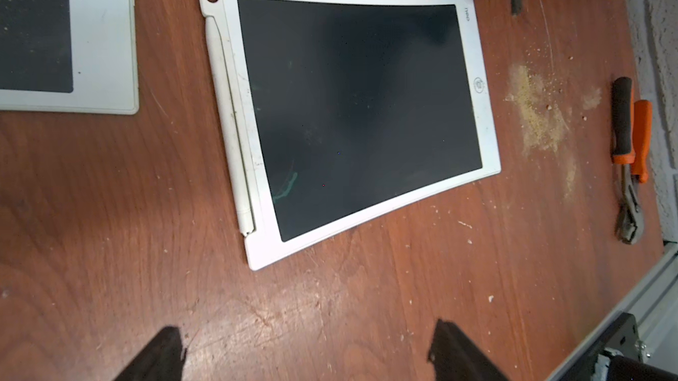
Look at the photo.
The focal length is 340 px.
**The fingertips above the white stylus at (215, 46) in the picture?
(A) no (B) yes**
(A) no

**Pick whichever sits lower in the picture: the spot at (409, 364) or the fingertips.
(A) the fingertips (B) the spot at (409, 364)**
(B) the spot at (409, 364)

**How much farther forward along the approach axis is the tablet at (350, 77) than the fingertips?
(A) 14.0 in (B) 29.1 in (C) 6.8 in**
(C) 6.8 in

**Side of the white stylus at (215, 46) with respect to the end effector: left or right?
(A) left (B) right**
(A) left

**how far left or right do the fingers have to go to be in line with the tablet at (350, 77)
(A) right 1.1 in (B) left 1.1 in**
(A) right 1.1 in

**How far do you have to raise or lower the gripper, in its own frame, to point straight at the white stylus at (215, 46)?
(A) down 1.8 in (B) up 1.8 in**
(B) up 1.8 in

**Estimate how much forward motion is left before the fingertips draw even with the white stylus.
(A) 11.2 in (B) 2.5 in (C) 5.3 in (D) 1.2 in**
(C) 5.3 in

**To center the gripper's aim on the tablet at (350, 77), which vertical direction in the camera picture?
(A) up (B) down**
(A) up

